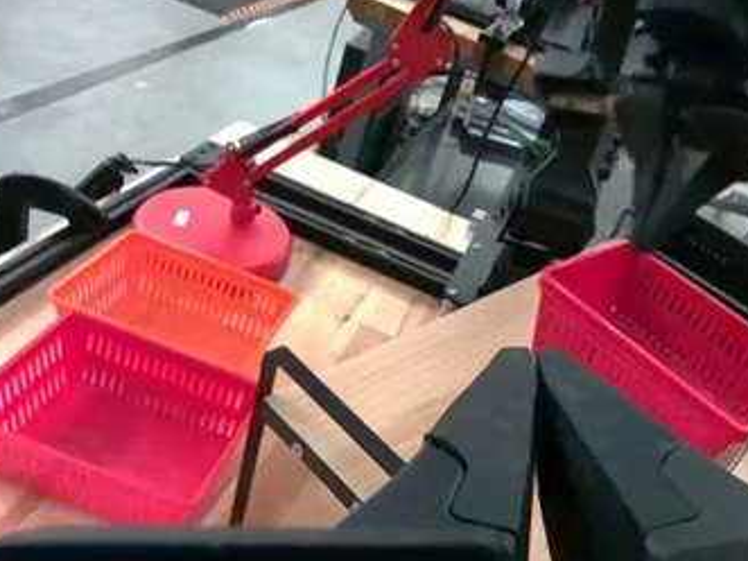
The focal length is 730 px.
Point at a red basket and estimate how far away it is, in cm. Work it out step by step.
Pixel: (107, 419)
Edge pixels: (67, 503), (132, 334)
Apparent size = sqrt((132 - 67)^2 + (503 - 334)^2) = 181 px
Physical size ≈ 11.7 cm
Depth = focal length * physical size / apparent size = 730 * 11.7 / 181 = 47.2 cm
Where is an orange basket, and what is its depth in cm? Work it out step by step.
Pixel: (148, 286)
Edge pixels: (83, 267), (276, 332)
Apparent size = sqrt((276 - 83)^2 + (332 - 267)^2) = 204 px
Physical size ≈ 15.7 cm
Depth = focal length * physical size / apparent size = 730 * 15.7 / 204 = 56.2 cm
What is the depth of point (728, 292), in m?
0.60
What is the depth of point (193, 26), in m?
3.48
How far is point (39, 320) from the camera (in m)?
0.57
